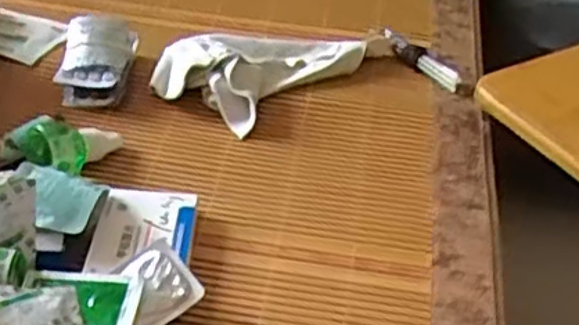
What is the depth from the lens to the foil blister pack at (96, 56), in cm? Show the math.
Edge pixels: (96, 15), (96, 108)
Actual size across the view ≈ 8.8 cm
Size in pixels = 108 − 15 = 93 px
Focal length ≈ 820 px
Depth = focal length × actual size ÷ size in pixels = 820 × 8.8 ÷ 93 = 77.6 cm
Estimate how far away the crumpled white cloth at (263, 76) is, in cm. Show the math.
Edge pixels: (155, 63), (354, 73)
Actual size across the view ≈ 19.1 cm
Size in pixels = √((354 − 155)² + (73 − 63)²) = 199 px
Depth = focal length × actual size ÷ size in pixels = 820 × 19.1 ÷ 199 = 78.7 cm
